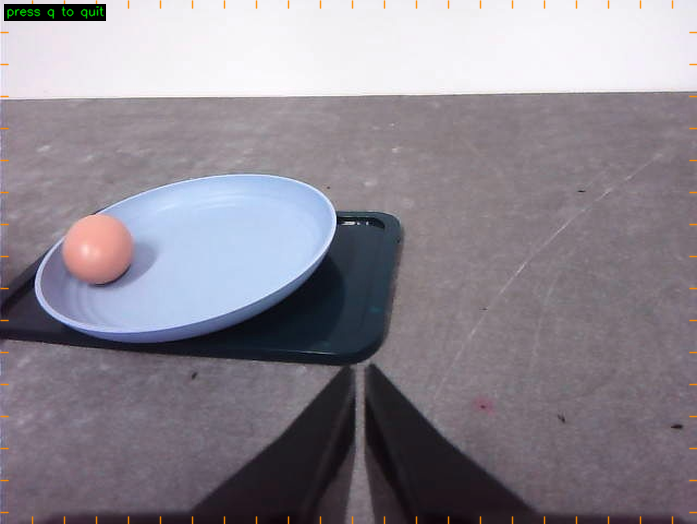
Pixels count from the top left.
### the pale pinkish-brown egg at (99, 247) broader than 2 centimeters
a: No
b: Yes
b

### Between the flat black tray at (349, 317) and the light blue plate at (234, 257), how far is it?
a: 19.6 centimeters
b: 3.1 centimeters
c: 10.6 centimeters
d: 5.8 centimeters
c

